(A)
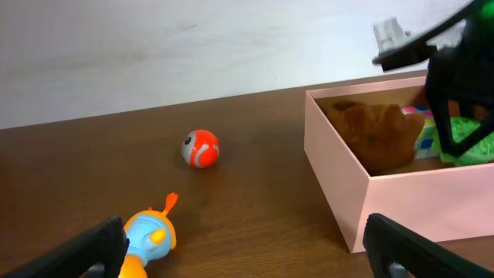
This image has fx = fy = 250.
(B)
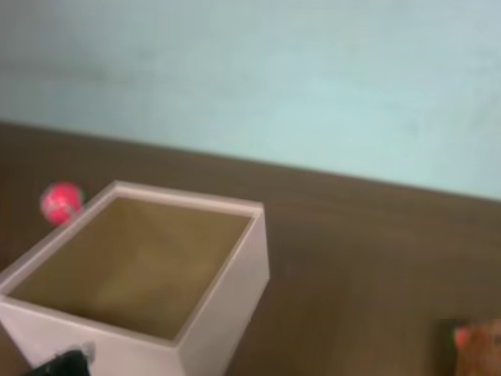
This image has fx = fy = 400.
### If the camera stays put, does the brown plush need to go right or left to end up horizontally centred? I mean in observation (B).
left

